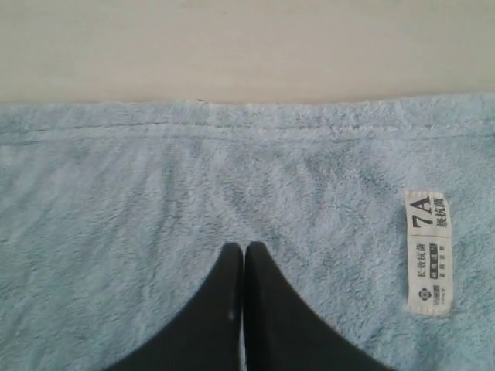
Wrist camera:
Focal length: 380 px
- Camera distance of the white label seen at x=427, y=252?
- 18.7 cm.
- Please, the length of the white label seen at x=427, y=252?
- close to 5.9 cm
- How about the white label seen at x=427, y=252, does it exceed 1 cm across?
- yes
